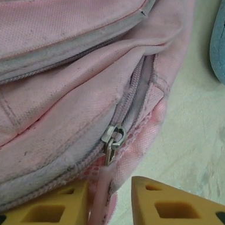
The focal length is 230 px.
How far is the metal slider at pixel (111, 139) from the end effector fingertips? Use cm.
2.5 centimetres.
